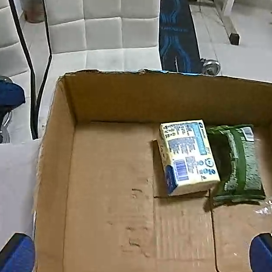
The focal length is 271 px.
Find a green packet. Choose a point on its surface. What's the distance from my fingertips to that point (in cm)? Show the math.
Where the fingertips would meet: pixel (141, 226), depth ~ 13.1 cm
Green packet: pixel (240, 166), depth ~ 34.3 cm
Ahead = object depth - fingertip depth = 34.3 - 13.1 = 21.2 cm
Right of the fingertips ~ 13.2 cm
Down from the fingertips ~ -2.0 cm
Distance = sqrt(ahead**2 + right**2 + down**2) = sqrt(21.2**2 + 13.2**2 + (-2.0)**2) = 25.1 cm
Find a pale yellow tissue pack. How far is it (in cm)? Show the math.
Position in the image: (188, 157)
Edge pixels: (180, 121), (195, 192)
Apparent size = sqrt((195 - 180)**2 + (192 - 121)**2) = 73 px
Physical size ~ 9.8 cm
Distance from the camera = focal length * physical size / apparent size = 271 * 9.8 / 73 = 36.4 cm
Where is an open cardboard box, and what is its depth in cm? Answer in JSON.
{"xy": [55, 175], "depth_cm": 30.3}
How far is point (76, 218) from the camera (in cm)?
33.5
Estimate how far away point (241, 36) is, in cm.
165.5
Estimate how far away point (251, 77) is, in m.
1.461
